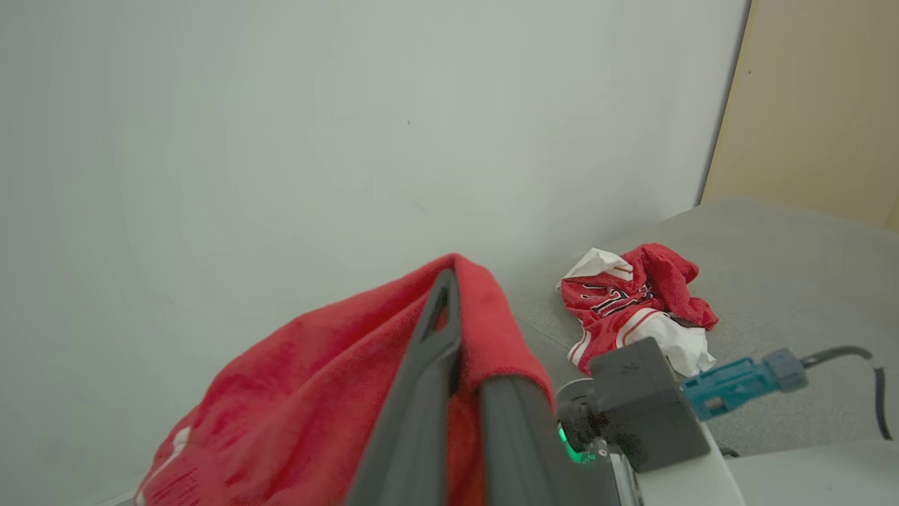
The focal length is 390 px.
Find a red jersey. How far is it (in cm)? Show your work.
Pixel: (631, 304)
Opposite edges: (564, 305), (713, 311)
Size in the image = √((713 - 564)² + (311 - 305)²) = 149 px
Actual size ≈ 20.0 cm
Depth = focal length · actual size / size in the image = 390 · 20.0 / 149 = 52.3 cm
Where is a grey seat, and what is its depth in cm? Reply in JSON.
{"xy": [801, 265], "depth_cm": 66.7}
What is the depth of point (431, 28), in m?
0.667
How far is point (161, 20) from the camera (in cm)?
44.8
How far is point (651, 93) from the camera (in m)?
1.154
